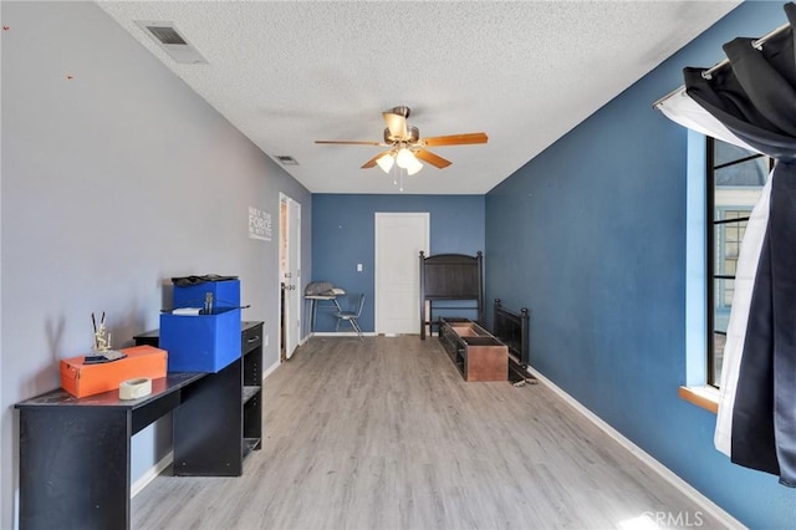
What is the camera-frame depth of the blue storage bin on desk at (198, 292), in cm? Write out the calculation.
Edges: (172, 295), (241, 292)
True span parallel to the image plane ≈ 39.3 cm
Span in pixels = √((241 − 172)² + (295 − 292)²) = 69 px
Focal length ≈ 330 px
Depth = focal length × true span ÷ span in pixels = 330 × 39.3 ÷ 69 = 188.0 cm
